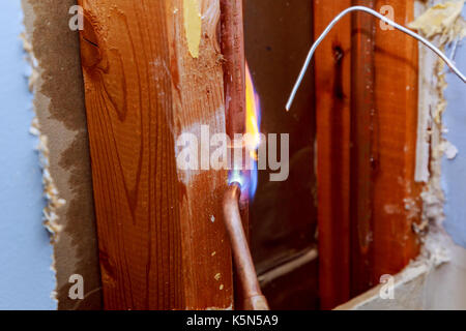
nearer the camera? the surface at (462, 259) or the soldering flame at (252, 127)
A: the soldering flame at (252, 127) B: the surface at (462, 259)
A
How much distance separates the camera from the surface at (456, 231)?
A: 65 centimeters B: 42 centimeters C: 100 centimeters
A
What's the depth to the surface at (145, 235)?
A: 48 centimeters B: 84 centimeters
A
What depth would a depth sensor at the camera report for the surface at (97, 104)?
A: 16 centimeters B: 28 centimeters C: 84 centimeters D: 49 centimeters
D
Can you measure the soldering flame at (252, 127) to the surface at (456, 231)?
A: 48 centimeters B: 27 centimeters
B
